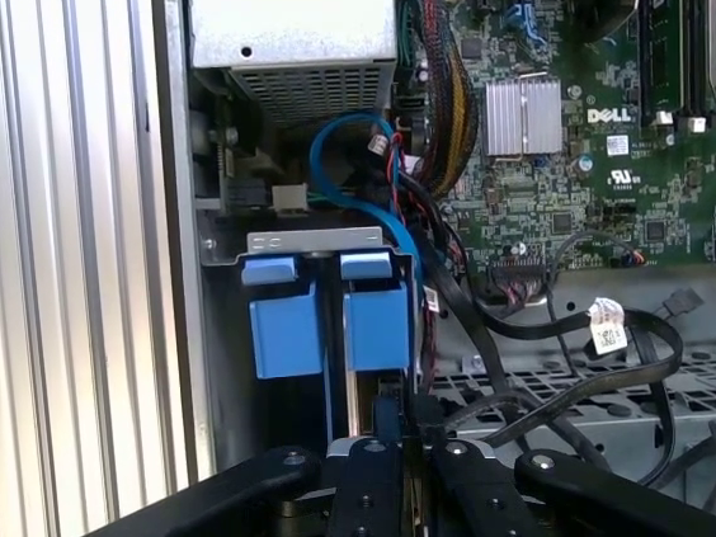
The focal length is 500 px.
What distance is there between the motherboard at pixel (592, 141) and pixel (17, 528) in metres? 0.439 meters.
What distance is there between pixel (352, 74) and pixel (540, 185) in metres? 0.174 meters.
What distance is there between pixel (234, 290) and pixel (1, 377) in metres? 0.240 meters.
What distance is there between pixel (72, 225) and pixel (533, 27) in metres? 0.304 meters.
